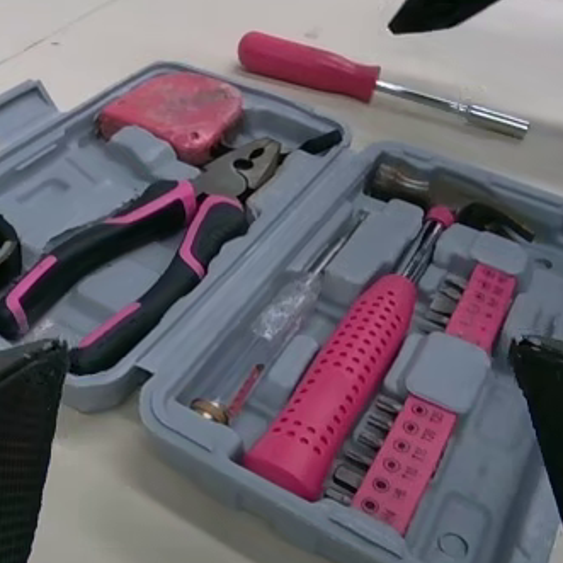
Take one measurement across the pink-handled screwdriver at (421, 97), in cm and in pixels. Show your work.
Real size ~ 16.9 cm
Endpoints: (239, 47), (529, 127)
Size in pixels = sqrt((529 - 239)**2 + (127 - 47)**2) = 301 px
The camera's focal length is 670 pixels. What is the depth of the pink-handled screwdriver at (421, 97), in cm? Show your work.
Distance = focal length * real size / size in pixels = 670 * 16.9 / 301 = 37.6 cm
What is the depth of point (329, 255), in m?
0.251
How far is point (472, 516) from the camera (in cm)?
17.7
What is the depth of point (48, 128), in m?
0.294
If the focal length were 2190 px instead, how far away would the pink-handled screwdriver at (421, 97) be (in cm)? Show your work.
Distance = focal length * real size / size in pixels = 2190 * 16.9 / 301 = 123.0 cm
